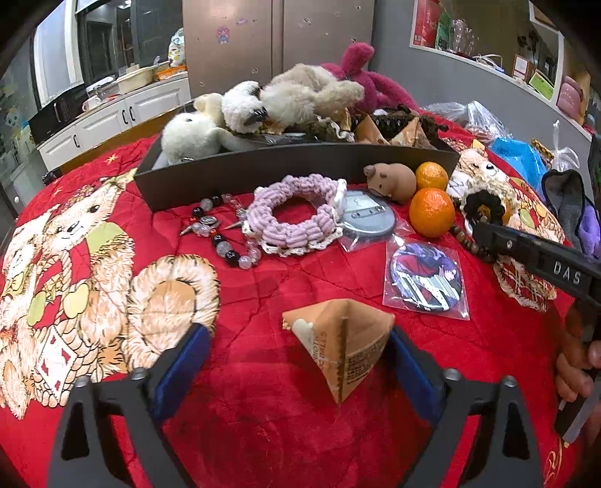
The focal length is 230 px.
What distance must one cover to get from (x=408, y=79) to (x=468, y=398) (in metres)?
1.197

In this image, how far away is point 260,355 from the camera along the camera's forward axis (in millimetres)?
106

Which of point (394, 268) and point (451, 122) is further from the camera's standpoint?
point (451, 122)

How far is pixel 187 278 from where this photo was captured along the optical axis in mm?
131

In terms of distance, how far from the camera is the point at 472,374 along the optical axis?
92mm

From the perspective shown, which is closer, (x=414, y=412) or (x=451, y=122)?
(x=414, y=412)

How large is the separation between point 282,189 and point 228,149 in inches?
2.82

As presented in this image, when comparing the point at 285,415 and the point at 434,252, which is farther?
the point at 434,252

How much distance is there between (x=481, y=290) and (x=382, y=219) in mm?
95

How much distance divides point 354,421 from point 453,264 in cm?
12.4

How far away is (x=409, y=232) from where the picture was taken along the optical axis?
0.521 feet

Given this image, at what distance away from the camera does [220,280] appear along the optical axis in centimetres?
13.1

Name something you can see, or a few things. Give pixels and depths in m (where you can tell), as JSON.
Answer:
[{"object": "glass bead bracelet", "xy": [222, 242]}, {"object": "purple scrunchie", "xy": [296, 218]}, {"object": "tan triangular paper packet", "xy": [345, 349], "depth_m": 0.077}, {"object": "dark tray", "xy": [263, 169], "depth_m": 0.166}]

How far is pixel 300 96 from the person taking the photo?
16.3cm

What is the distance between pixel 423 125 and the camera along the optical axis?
185mm

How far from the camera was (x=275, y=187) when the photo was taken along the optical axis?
0.158 meters

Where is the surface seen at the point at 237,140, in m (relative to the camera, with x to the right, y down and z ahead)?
(-0.049, -0.100, 0.172)

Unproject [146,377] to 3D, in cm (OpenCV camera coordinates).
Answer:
(-5.4, 4.3, 6.2)
